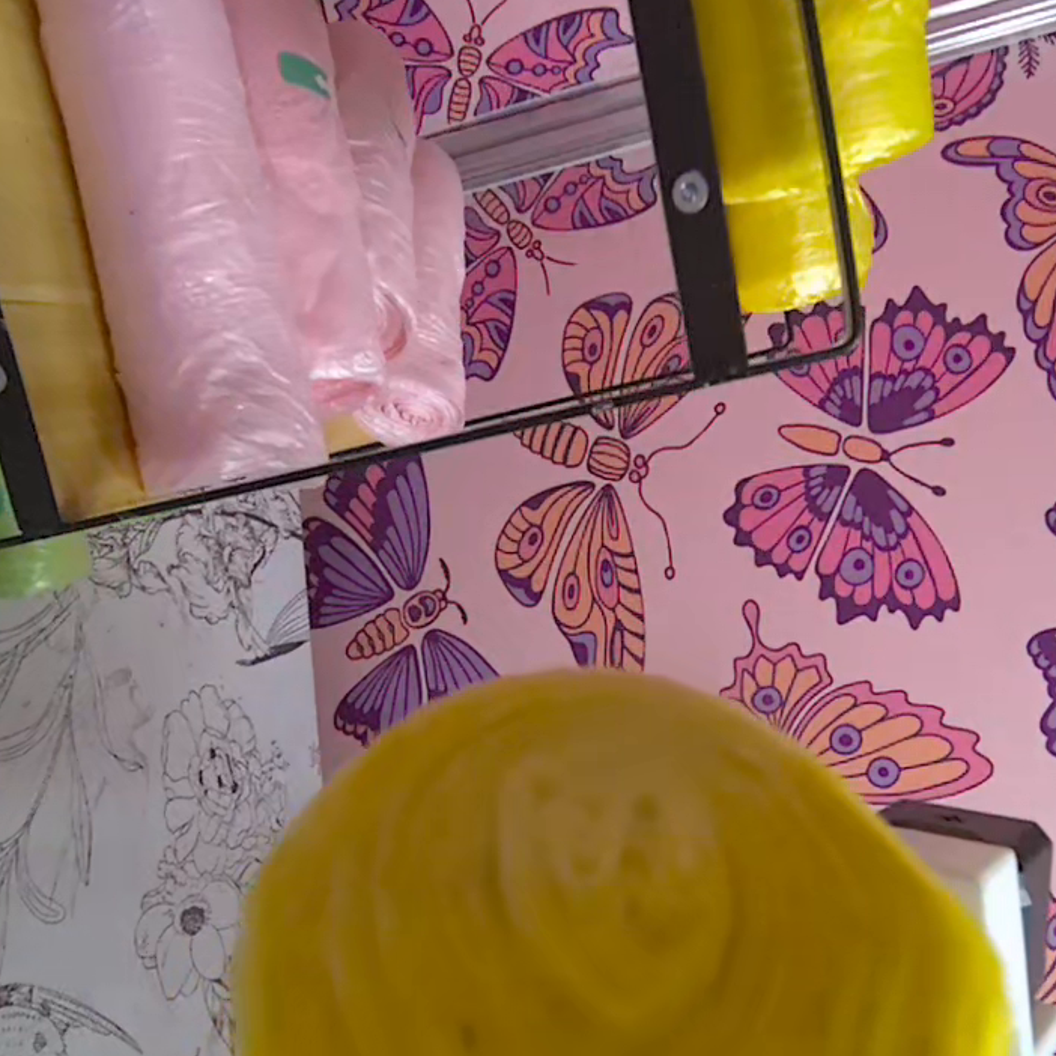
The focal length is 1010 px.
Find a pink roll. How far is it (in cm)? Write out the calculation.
Position in the image: (134, 30)
Edge pixels: (82, 204), (262, 162)
Span in pixels = √((262 - 82)² + (204 - 162)²) = 185 px
Physical span ≈ 4.8 cm
Depth = focal length × physical span / span in pixels = 1010 × 4.8 / 185 = 26.2 cm
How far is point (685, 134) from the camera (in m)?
0.208
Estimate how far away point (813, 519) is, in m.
0.741
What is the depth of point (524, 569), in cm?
78.6
